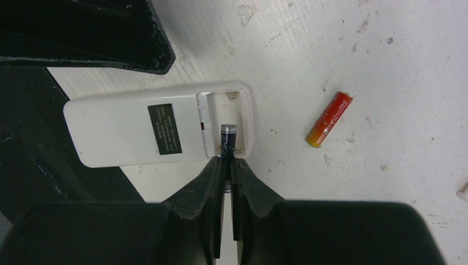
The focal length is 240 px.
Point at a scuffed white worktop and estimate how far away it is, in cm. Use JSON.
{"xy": [386, 66], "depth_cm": 16.0}
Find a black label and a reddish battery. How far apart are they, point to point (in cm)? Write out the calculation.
Black label: at (164, 128), depth ≈ 16.6 cm
Reddish battery: at (329, 119), depth ≈ 16.6 cm
Offset across the image ≈ 11.4 cm
Depth offset = 16.6 − 16.6 = 0.0 cm
Distance = √(offset across the image² + depth offset²) = √(11.4² + 0.0²) = 11.4 cm
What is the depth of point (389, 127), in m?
0.174
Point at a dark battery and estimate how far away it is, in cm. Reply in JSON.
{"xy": [228, 141], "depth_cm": 14.0}
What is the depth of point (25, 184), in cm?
21.0
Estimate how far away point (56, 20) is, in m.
0.079
